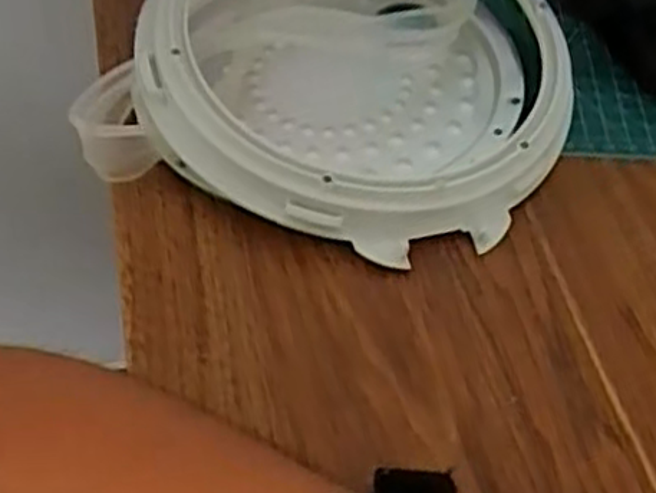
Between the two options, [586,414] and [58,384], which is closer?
[58,384]

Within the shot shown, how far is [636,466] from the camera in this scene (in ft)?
1.08

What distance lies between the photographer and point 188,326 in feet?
1.18

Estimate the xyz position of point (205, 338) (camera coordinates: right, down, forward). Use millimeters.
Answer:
(-46, 35, 354)

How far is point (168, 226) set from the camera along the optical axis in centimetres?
39.2

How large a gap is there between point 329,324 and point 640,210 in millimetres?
146

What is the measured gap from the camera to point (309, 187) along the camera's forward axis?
0.37 meters

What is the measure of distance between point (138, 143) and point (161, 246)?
0.154 feet

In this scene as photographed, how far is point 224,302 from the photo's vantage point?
0.37 m

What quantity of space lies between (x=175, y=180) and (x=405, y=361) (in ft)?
0.43

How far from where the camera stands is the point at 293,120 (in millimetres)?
426

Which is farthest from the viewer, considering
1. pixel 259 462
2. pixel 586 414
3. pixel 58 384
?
pixel 586 414

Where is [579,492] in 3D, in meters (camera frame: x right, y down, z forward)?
(0.087, 0.085, 0.323)

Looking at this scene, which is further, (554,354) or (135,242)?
(135,242)

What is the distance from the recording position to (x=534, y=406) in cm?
34.1

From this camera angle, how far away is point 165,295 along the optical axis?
1.227 feet

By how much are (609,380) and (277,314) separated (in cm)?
12.9

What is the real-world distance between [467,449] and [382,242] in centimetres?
8.8

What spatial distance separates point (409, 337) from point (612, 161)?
0.13m

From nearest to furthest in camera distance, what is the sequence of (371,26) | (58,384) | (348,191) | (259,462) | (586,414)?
1. (259,462)
2. (58,384)
3. (586,414)
4. (348,191)
5. (371,26)

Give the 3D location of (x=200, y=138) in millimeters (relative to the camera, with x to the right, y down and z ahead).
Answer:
(-54, -46, 398)

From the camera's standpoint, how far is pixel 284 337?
0.36 m

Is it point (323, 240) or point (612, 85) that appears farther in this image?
point (612, 85)
